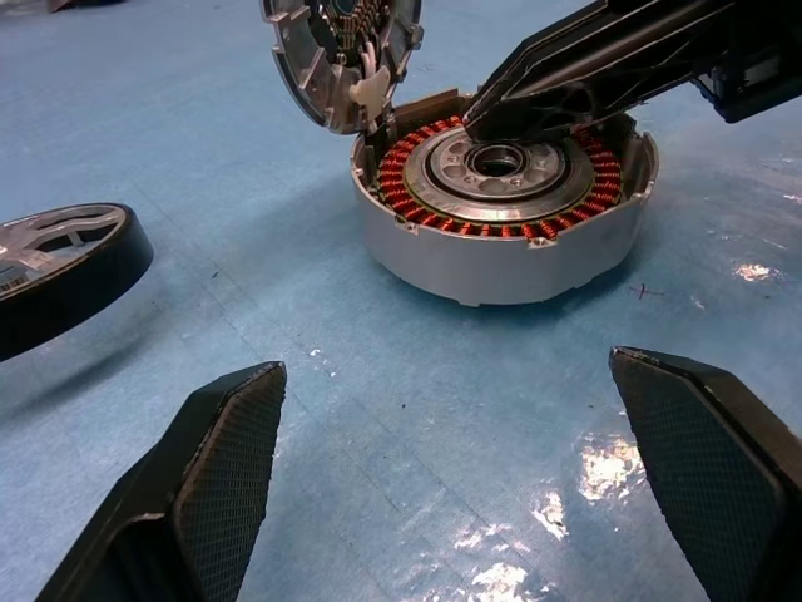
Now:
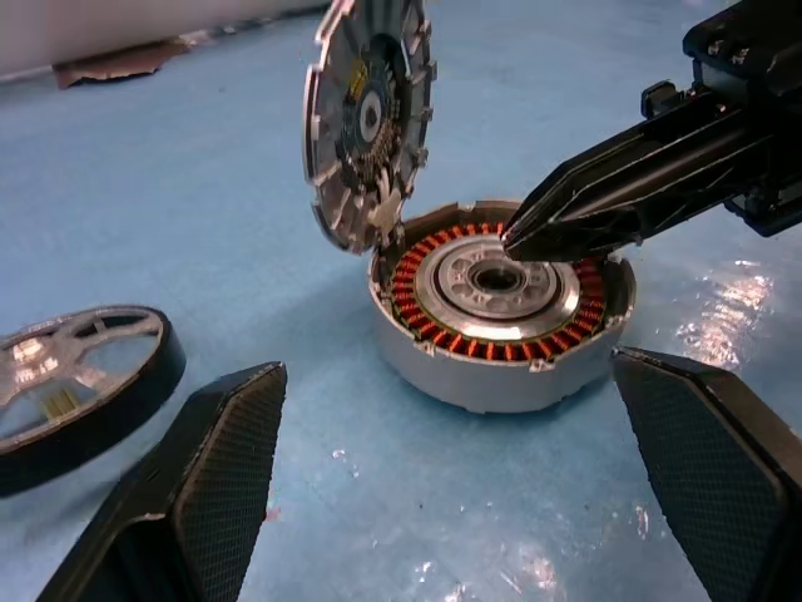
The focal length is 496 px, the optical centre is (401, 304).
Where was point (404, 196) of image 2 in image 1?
[395, 78]
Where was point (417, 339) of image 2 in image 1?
[401, 219]
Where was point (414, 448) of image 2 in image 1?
[399, 346]
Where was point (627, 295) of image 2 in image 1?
[647, 174]
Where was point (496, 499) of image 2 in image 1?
[489, 399]
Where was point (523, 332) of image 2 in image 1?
[523, 214]
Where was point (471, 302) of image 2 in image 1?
[464, 184]
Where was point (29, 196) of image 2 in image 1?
[12, 113]
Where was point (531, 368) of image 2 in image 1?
[530, 245]
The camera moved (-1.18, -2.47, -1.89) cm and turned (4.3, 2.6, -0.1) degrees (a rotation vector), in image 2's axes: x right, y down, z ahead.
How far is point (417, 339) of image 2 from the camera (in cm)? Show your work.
Match in image 1: (401, 219)
Lens distortion: small
Without the rotation = (401, 219) rotated by (-4.3, -2.6, 0.1) degrees = (379, 257)
Parallax in y = 257 − 339 = -82 px
Pixels from centre = 257 − 304 = -47 px
Depth = (focal length × move down − pixels from centre × move ahead) / parallax = (496 × (-2.47) − (-47) × (-1.89)) / (-82) = (-1225.12 − 88.83) / (-82) = -1313.95 / (-82) = 16.0 cm
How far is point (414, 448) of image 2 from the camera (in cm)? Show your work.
Match in image 1: (399, 346)
Lens distortion: small
Without the rotation = (399, 346) rotated by (-4.3, -2.6, 0.1) degrees = (376, 384)
Parallax in y = 384 − 448 = -64 px
Pixels from centre = 384 − 304 = 80 px
Depth = (focal length × move down − pixels from centre × move ahead) / parallax = (496 × (-2.47) − 80 × (-1.89)) / (-64) = (-1225.12 − (-151.2)) / (-64) = -1073.92 / (-64) = 16.8 cm
